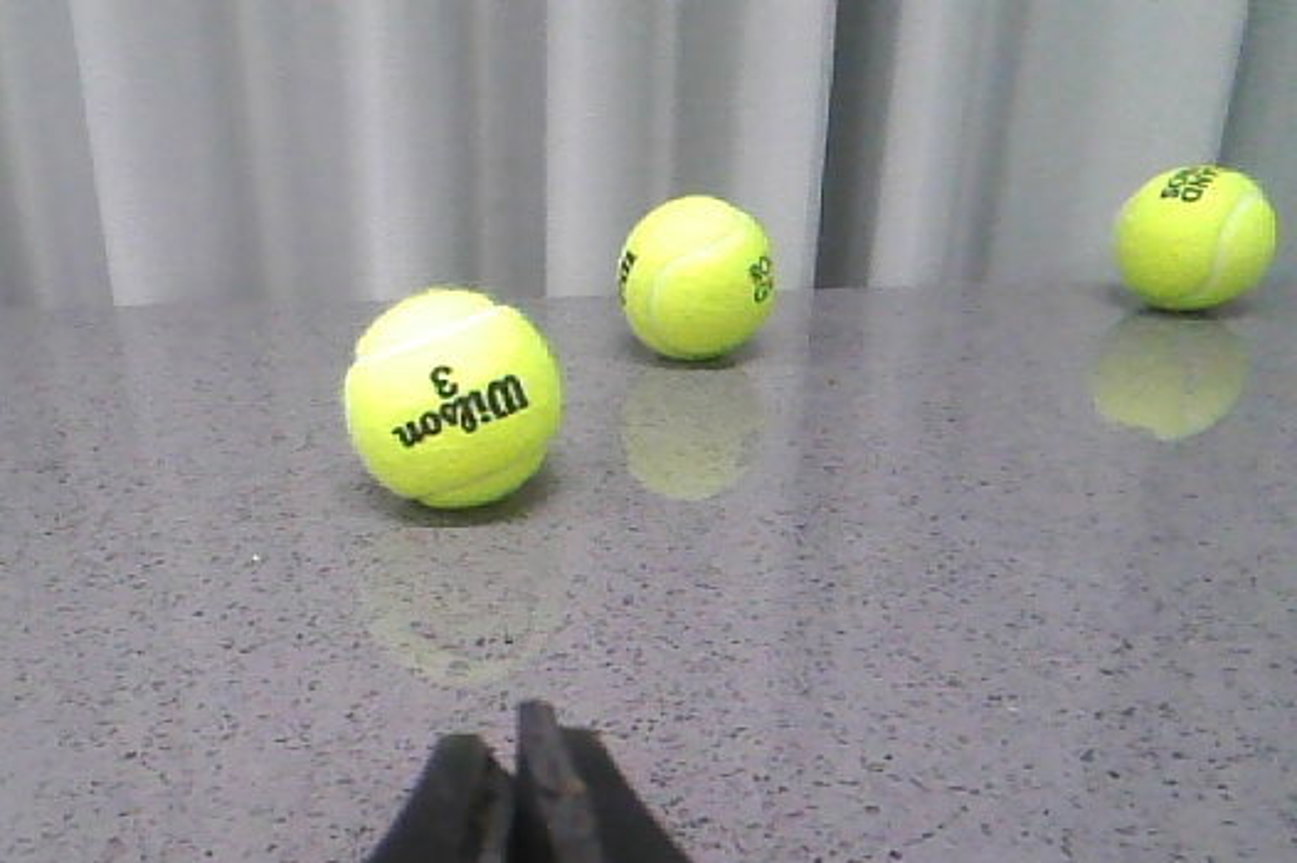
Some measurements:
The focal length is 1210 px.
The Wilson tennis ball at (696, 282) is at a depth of 0.500 m.
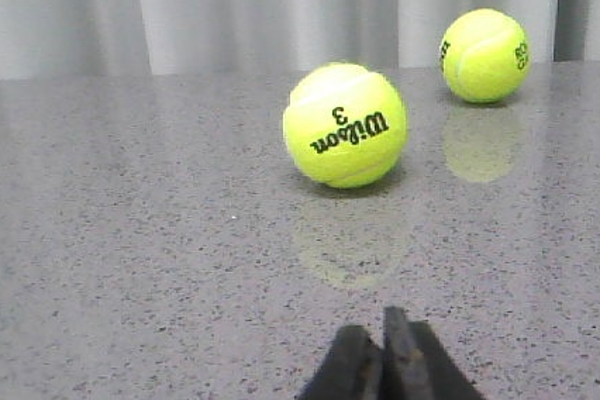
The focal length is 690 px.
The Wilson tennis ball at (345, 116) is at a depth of 0.360 m.
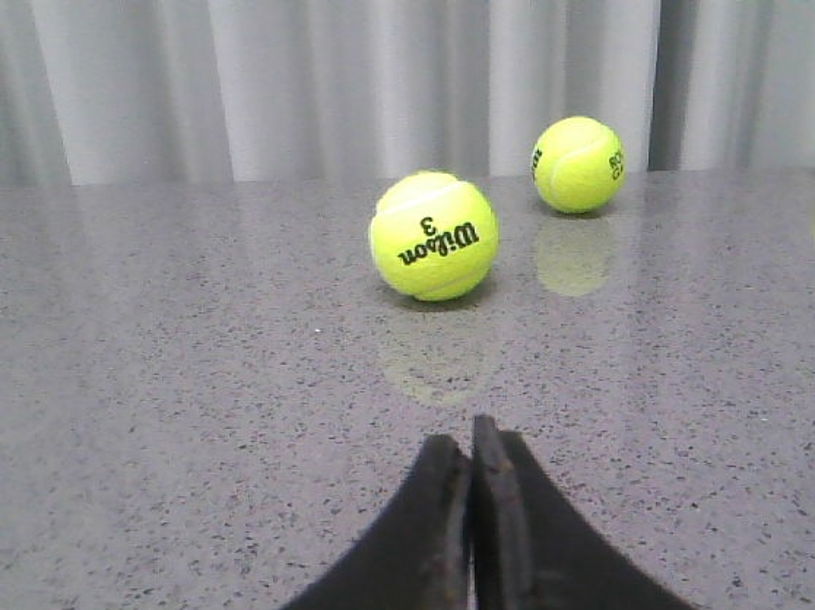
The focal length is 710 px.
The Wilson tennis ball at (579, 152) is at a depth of 0.502 m.
